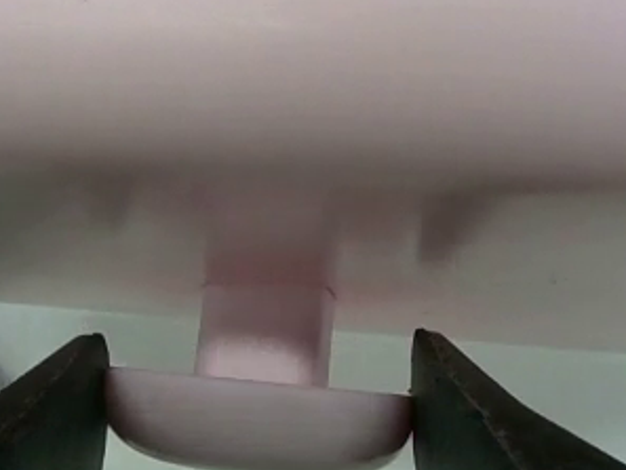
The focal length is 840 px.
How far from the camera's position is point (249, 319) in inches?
5.11

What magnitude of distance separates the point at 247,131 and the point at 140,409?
60mm

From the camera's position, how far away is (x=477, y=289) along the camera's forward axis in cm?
12.5

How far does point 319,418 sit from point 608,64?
6.8 centimetres

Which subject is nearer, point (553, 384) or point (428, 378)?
point (428, 378)

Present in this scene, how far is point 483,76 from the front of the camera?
0.076m

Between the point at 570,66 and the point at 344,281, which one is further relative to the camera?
the point at 344,281

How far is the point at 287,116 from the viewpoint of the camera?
8.0 cm

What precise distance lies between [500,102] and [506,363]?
23.7 cm

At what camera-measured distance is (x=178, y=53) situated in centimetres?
7.9

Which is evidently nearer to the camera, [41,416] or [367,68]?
[367,68]

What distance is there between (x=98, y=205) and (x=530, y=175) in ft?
0.167

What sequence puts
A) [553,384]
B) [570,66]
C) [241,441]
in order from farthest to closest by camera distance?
[553,384]
[241,441]
[570,66]

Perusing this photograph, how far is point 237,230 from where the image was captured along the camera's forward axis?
0.104 m

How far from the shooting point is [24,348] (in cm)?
32.6

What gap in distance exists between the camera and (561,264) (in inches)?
4.19

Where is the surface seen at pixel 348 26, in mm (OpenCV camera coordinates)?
(3, -19, 77)

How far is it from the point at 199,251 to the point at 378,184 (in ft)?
0.135

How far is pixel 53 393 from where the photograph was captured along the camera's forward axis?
0.372ft

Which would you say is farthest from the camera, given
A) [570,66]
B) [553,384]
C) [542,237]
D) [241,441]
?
[553,384]

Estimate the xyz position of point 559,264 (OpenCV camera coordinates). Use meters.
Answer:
(0.031, 0.004, 0.107)

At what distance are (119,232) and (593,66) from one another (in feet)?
0.213

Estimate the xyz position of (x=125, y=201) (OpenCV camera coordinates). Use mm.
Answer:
(-22, -4, 97)
